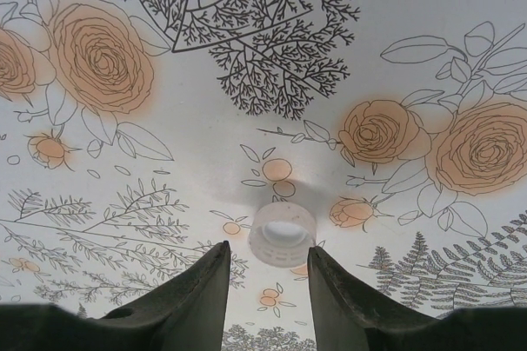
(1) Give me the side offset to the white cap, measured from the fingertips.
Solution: 0.7 cm to the right
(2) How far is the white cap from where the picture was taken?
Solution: Approx. 15.7 cm
